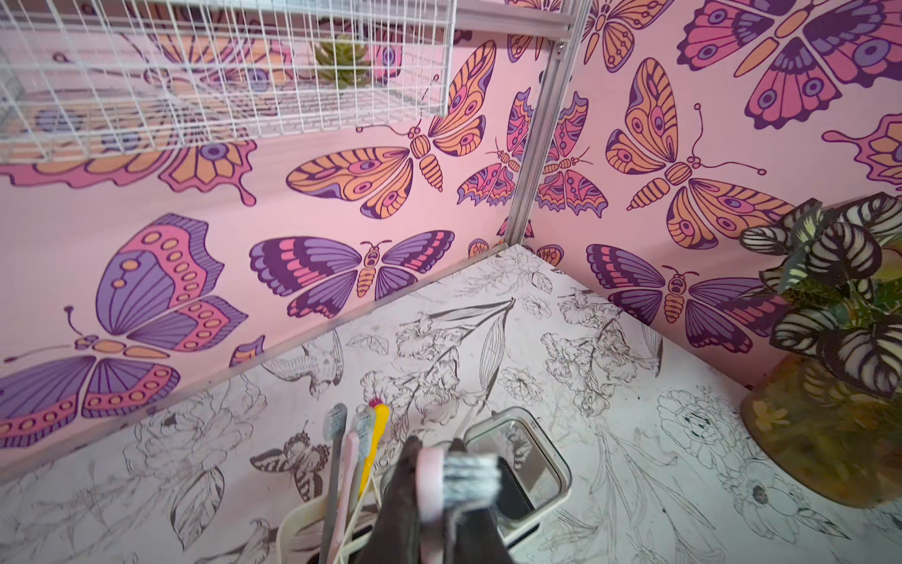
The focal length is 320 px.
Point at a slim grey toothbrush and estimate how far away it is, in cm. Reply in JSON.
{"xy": [364, 419], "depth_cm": 21.3}
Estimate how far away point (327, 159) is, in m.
0.417
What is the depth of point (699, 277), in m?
0.533
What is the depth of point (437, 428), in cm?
40.3
